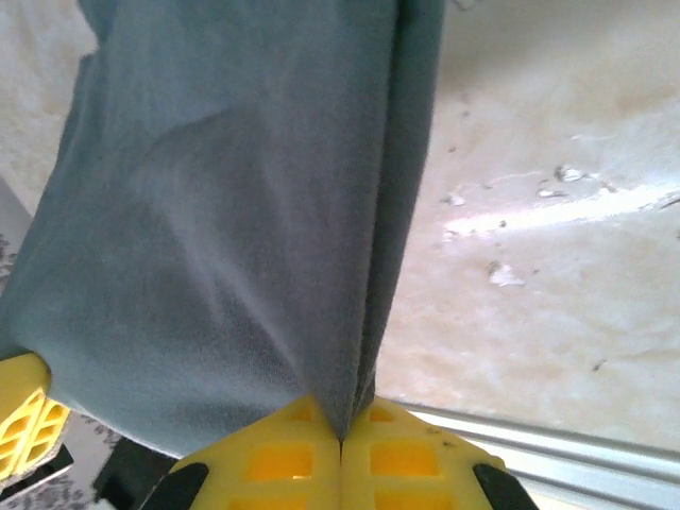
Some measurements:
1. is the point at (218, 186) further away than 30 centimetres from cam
No
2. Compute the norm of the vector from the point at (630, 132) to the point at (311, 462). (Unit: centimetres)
14.1 centimetres
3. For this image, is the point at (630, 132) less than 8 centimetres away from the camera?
No
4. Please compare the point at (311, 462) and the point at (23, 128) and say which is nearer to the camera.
The point at (311, 462)
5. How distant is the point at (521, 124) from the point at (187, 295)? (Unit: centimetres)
14.6 centimetres
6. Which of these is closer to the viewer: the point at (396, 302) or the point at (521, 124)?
The point at (521, 124)
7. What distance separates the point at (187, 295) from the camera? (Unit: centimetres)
17.3 centimetres
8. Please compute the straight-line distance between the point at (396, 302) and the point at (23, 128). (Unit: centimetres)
43.7 centimetres
